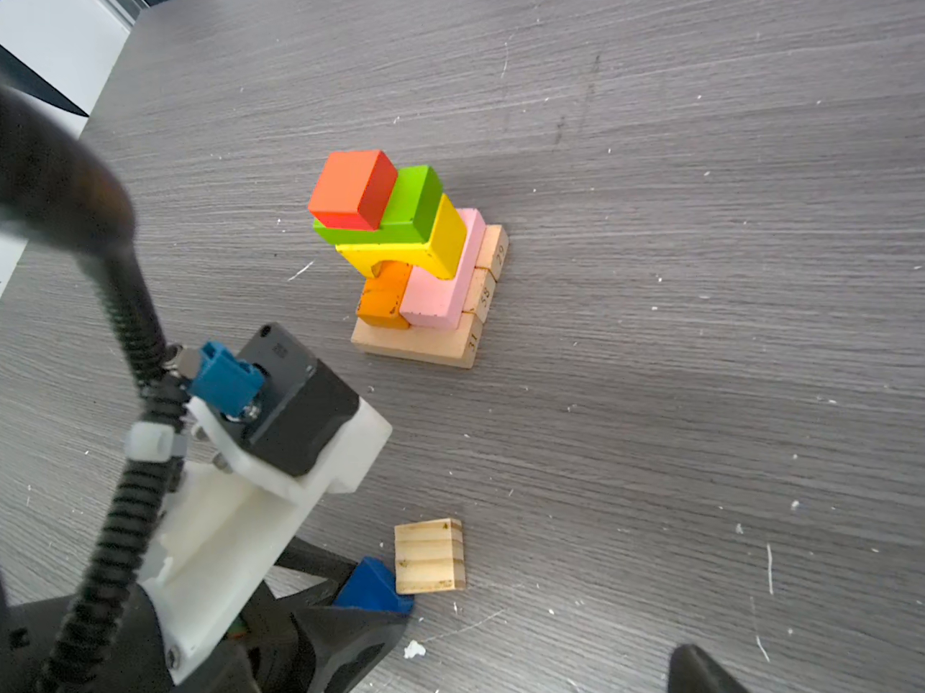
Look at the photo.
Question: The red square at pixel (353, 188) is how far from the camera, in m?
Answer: around 0.211 m

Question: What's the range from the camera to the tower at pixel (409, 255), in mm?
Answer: around 235 mm

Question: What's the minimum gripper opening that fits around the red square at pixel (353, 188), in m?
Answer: around 0.034 m

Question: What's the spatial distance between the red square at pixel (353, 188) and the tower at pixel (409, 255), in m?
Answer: around 0.039 m

